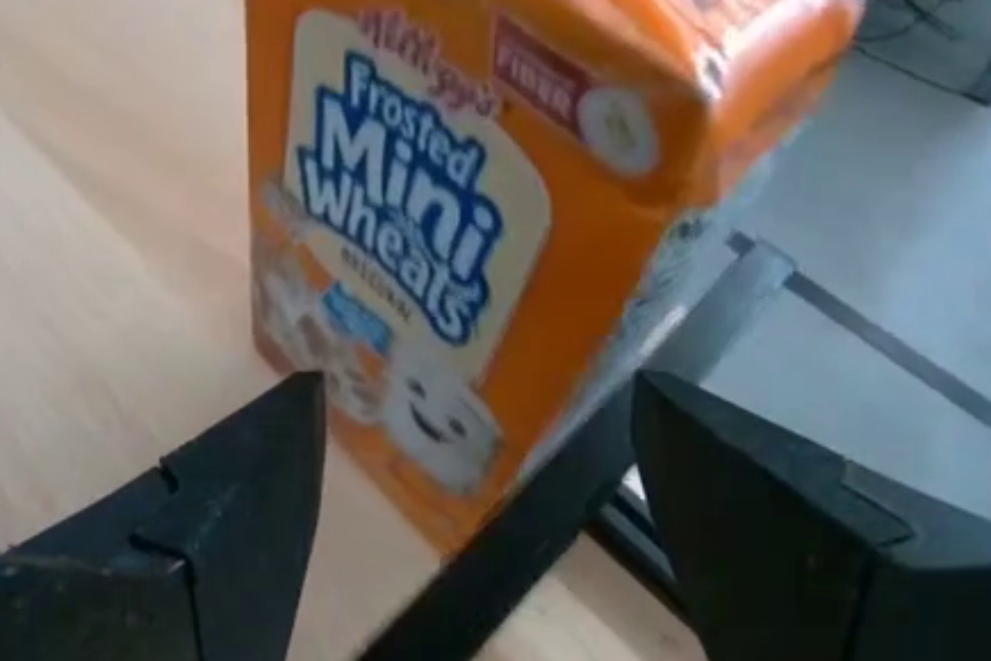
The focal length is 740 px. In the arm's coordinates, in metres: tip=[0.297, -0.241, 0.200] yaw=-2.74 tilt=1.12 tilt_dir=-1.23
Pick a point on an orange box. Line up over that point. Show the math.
Orange box: at (529, 183)
Going straight down, the gripper lands at: (424, 570)
Gap right in the picture ≈ 0.000 m
Gap up in the picture ≈ 0.012 m
Picture right, in the arm's axes = (cos(yaw), sin(yaw)) = (cos(-2.74), sin(-2.74)) = (-0.920, -0.391)
Picture up, in the arm's axes = (-sin(yaw), cos(yaw)) = (0.391, -0.920)
Move = gap right · picture right + gap up · picture up = 0.000 · (-0.920, -0.391) + 0.012 · (0.391, -0.920) = (0.005, -0.011) m
New position = tip + move = (0.297, -0.241) + (0.005, -0.011) = (0.302, -0.252) m
Distance to move = √(0.005² + (-0.011)²) = 0.012 m
Already lined up (within 0.02 m)? 0.012 < 0.02, so yes
